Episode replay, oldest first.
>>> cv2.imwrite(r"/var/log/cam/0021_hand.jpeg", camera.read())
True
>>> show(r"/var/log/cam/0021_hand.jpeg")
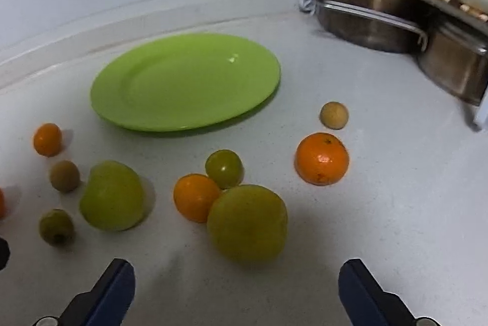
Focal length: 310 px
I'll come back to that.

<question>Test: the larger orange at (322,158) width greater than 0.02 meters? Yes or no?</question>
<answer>Yes.</answer>
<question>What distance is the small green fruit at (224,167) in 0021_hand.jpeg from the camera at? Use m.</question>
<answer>0.229 meters.</answer>
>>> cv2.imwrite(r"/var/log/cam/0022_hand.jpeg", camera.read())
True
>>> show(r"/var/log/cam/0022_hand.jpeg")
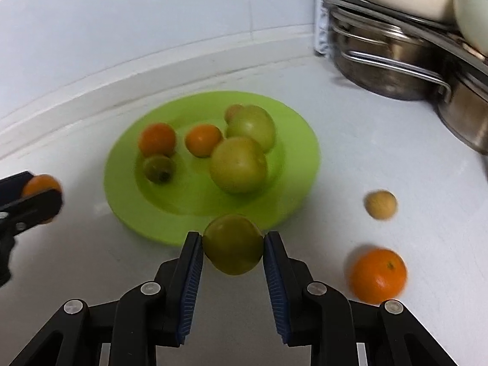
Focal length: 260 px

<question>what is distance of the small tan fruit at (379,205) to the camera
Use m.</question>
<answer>0.197 meters.</answer>
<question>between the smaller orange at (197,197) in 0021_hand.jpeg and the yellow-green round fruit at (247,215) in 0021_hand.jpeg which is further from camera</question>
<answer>The smaller orange.</answer>
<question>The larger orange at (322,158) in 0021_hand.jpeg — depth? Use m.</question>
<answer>0.222 meters.</answer>
